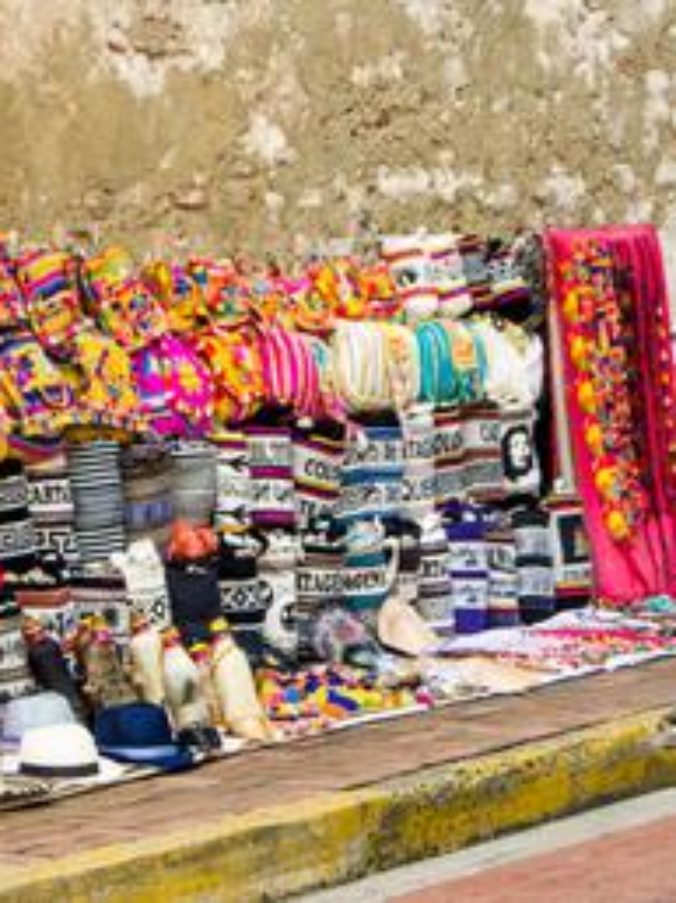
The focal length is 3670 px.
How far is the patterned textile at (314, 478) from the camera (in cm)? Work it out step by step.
Edge pixels: (310, 439), (312, 523)
True size ≈ 25.9 cm
Apparent size = sqrt((312 - 310)^2 + (523 - 439)^2) = 84 px
Distance from the camera = focal length * true size / apparent size = 3670 * 25.9 / 84 = 1131.6 cm
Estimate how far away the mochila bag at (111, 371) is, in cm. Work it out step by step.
Edge pixels: (93, 328), (115, 427)
True size ≈ 28.7 cm
Apparent size = sqrt((115 - 93)^2 + (427 - 328)^2) = 101 px
Distance from the camera = focal length * true size / apparent size = 3670 * 28.7 / 101 = 1042.9 cm
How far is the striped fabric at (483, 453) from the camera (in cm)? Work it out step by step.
Edge pixels: (486, 410), (485, 496)
True size ≈ 28.2 cm
Apparent size = sqrt((486 - 485)^2 + (496 - 410)^2) = 86 px
Distance from the camera = focal length * true size / apparent size = 3670 * 28.2 / 86 = 1203.4 cm
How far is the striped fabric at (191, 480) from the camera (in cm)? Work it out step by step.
Edge pixels: (195, 440), (195, 521)
True size ≈ 23.4 cm
Apparent size = 521 - 440 = 81 px
Distance from the camera = focal length * true size / apparent size = 3670 * 23.4 / 81 = 1060.2 cm
